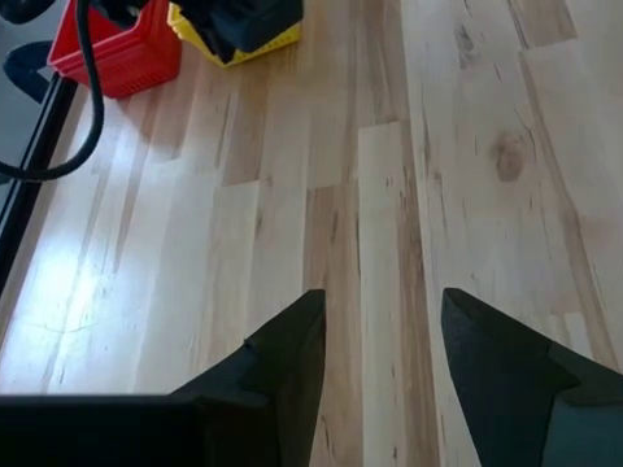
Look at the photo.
[request] Camera distance of the spot at 418,391?
[reply] 0.247 m.
[request] Which is farther from the spot the photo was taken from, the spot at 21,203 or the spot at 339,302?
[reply] The spot at 21,203.
[request] distance camera the spot at 509,306
[reply] 0.246 m.
[request] depth of the spot at 527,448
[reply] 0.063 m.
